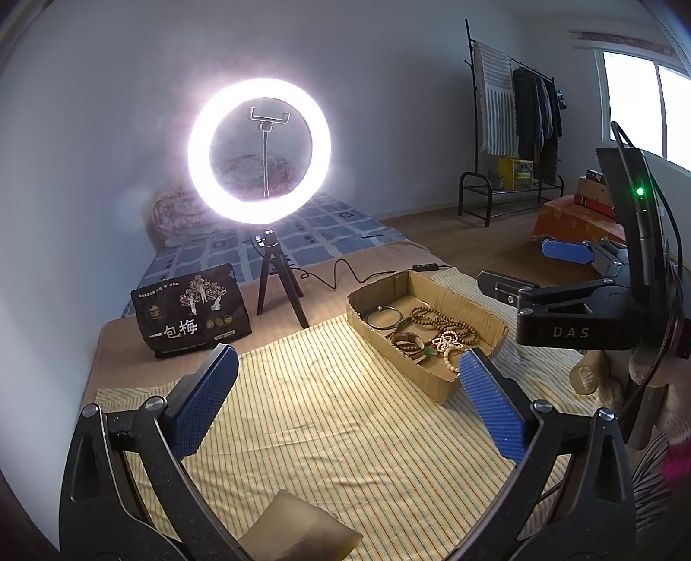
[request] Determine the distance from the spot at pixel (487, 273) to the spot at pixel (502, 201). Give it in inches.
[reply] 103.2
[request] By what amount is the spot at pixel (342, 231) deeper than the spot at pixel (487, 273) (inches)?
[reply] 33.7
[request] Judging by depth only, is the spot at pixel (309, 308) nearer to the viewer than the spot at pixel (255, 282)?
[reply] yep
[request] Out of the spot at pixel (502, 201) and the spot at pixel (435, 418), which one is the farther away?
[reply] spot at pixel (502, 201)
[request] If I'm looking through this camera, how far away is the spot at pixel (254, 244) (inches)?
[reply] 39.0
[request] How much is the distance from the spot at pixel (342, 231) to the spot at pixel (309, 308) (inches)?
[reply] 19.8
